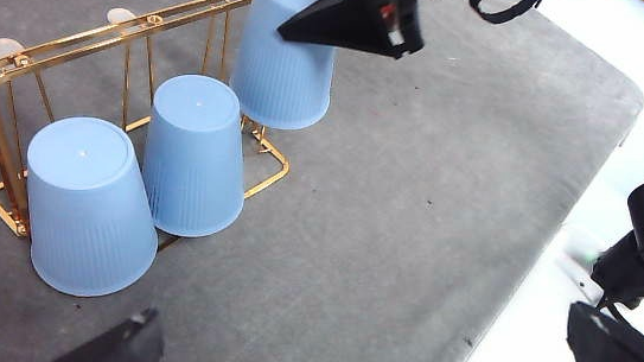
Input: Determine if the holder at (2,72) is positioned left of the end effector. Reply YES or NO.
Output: YES
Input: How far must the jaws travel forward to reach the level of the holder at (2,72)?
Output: Around 0.207 metres to go.
